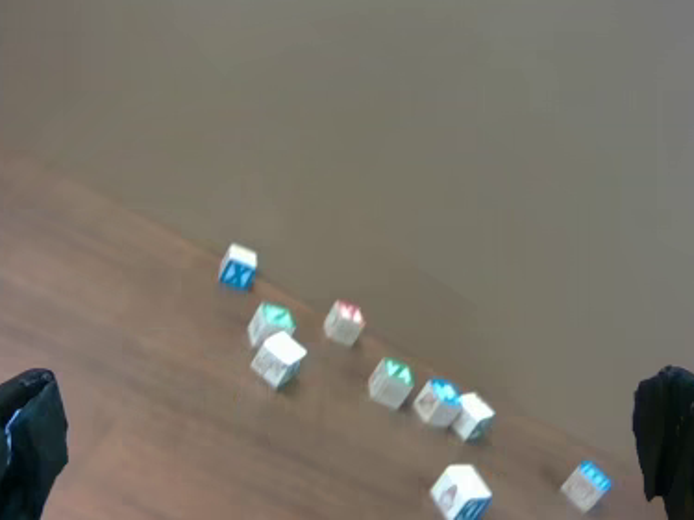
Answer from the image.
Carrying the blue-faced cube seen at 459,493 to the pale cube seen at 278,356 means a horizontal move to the left in the frame.
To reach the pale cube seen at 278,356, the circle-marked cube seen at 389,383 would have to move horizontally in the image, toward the left.
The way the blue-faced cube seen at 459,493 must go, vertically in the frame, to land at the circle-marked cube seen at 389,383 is up.
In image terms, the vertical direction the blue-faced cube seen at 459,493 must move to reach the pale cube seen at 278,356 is up.
